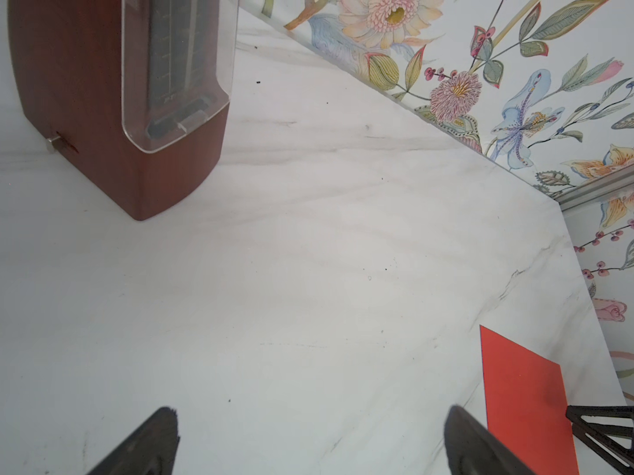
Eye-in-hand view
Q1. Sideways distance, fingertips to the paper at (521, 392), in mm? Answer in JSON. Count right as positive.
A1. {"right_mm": 282}

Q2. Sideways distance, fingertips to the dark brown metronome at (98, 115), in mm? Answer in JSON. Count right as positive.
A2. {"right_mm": -113}

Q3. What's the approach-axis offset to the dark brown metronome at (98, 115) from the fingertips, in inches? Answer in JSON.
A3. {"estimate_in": 4.5}

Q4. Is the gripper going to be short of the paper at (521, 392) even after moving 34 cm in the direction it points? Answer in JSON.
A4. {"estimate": false}

